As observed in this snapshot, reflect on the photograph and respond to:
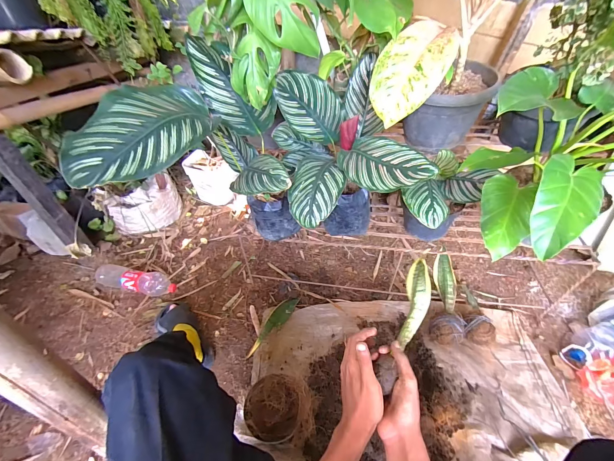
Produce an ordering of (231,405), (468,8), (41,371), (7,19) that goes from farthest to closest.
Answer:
(7,19) → (468,8) → (231,405) → (41,371)

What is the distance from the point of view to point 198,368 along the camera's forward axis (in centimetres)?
48.5

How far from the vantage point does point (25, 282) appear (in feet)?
3.613

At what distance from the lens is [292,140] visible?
0.752m

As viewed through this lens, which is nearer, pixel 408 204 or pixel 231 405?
pixel 231 405

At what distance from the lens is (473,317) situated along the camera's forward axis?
0.842 meters

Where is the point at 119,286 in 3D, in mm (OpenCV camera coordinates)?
(-759, 228, 1102)

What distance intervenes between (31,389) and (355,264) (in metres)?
0.969

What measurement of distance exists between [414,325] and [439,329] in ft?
1.349

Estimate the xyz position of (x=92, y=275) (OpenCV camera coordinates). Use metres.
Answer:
(-0.902, 0.190, 1.147)

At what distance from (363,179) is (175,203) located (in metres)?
1.128

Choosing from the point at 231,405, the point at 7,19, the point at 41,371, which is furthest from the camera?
the point at 7,19

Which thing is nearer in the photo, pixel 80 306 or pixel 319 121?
pixel 319 121

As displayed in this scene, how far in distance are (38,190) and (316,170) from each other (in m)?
0.994

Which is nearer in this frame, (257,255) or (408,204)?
(408,204)

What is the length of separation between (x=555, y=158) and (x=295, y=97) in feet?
1.674

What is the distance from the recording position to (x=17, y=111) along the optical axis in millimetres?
834

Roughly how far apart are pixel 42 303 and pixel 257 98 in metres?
1.197

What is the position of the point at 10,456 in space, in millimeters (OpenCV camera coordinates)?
(-758, 579, 697)

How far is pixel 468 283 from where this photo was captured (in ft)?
3.440

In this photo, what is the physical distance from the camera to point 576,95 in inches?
23.57

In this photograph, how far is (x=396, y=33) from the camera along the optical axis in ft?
1.729

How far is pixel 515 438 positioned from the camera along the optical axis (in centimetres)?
65.8
